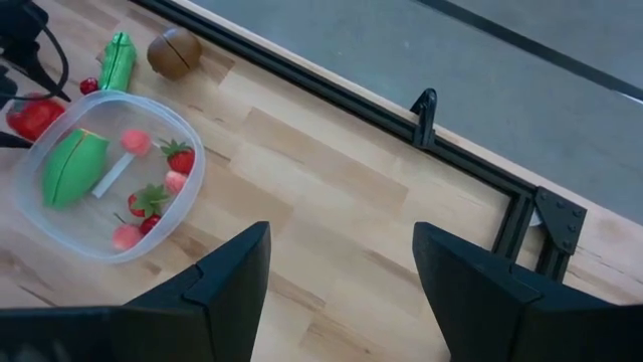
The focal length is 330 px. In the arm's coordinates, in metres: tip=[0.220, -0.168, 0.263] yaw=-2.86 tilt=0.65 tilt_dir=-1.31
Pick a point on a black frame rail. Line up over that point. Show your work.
Black frame rail: pixel (422, 112)
Spot straight below the gripper: (326, 266)
Error right in the picture: about 0.117 m
Error up in the picture: about 0.182 m
Picture right, in the arm's axes = (cos(yaw), sin(yaw)) = (cos(-2.86), sin(-2.86)) = (-0.961, -0.278)
Picture up, in the arm's axes = (-sin(yaw), cos(yaw)) = (0.278, -0.961)
Move = error right * picture right + error up * picture up = 0.117 * (-0.961, -0.278) + 0.182 * (0.278, -0.961) = (-0.062, -0.207) m
New position = tip + move = (0.220, -0.168) + (-0.062, -0.207) = (0.158, -0.375) m
Length of the move = sqrt((-0.062)^2 + (-0.207)^2) = 0.216 m
Lined up to begin with (within 0.02 m)? 0.216 >= 0.02, so no
